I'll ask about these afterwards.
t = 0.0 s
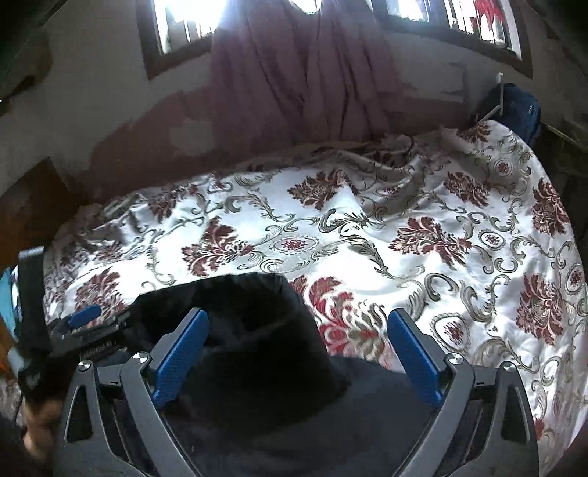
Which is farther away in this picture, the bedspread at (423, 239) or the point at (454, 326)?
the bedspread at (423, 239)

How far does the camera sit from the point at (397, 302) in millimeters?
235 mm

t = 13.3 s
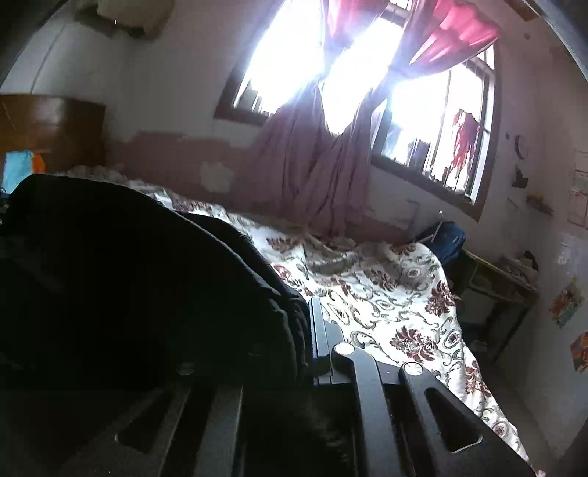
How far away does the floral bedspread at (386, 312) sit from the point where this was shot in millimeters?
705 mm

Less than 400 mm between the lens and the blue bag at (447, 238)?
nope

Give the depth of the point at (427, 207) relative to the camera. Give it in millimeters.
1190 mm

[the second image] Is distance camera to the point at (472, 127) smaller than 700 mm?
nope

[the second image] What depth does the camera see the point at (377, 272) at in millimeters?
981 mm

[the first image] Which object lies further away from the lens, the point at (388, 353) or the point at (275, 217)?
the point at (275, 217)

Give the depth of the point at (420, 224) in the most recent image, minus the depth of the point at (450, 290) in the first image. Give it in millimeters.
964 mm

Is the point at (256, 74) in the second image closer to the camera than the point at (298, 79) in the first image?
nope

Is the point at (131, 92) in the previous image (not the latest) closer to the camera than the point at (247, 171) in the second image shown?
yep

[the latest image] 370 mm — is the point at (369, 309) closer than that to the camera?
nope

